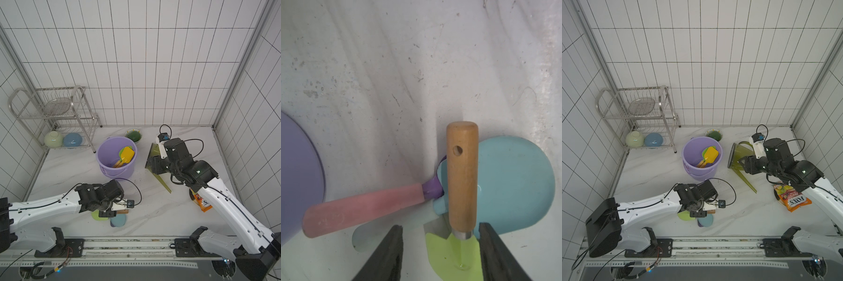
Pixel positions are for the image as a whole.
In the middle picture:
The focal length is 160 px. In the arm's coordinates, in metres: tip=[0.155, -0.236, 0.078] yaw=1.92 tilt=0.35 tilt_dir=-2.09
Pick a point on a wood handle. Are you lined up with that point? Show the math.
Wood handle: pixel (462, 175)
Spot straight below the gripper: (447, 191)
Error right in the picture ≈ 0.014 m
Error up in the picture ≈ 0.026 m
Picture right, in the arm's axes = (cos(yaw), sin(yaw)) = (cos(1.92), sin(1.92)) = (-0.342, 0.940)
Picture up, in the arm's axes = (-sin(yaw), cos(yaw)) = (-0.940, -0.342)
Move = error right × picture right + error up × picture up = 0.014 × (-0.342, 0.940) + 0.026 × (-0.940, -0.342) = (-0.029, 0.004) m
Target = tip + move = (0.155, -0.236) + (-0.029, 0.004) = (0.126, -0.232) m
Distance to move = √((-0.029)² + 0.004²) = 0.029 m
Lined up (within 0.02 m)? 0.029 ≥ 0.02, so no
